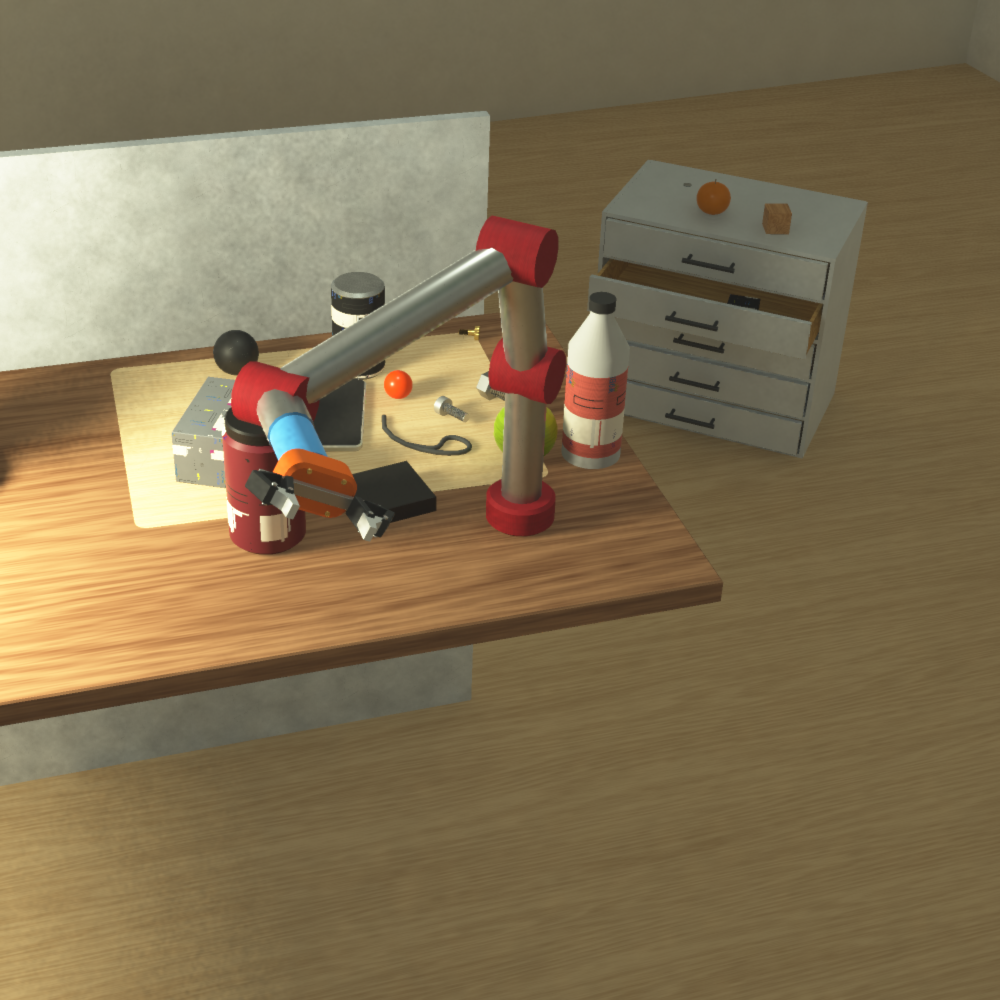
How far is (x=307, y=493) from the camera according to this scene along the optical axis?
1.414m

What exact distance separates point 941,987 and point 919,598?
976 mm

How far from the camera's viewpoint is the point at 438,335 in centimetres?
216.8

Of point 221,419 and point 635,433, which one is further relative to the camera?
point 635,433

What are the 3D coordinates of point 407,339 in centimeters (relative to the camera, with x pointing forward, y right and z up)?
(157.4, -8.9, 15.4)

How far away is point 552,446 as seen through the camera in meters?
1.911

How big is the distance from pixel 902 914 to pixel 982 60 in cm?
401.8

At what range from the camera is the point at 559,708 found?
9.765 ft

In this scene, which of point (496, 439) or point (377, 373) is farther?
point (377, 373)

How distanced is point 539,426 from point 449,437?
9.24 inches

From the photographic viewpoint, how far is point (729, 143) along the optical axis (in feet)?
17.017

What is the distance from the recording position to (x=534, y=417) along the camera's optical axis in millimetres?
1732

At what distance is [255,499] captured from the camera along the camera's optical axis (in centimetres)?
171.2

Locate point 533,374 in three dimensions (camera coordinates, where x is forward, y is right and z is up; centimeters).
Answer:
(168.9, 3.4, 12.9)

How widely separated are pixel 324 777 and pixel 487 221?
145.8 centimetres

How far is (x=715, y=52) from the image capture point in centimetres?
545.1

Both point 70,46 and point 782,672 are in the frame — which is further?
point 70,46
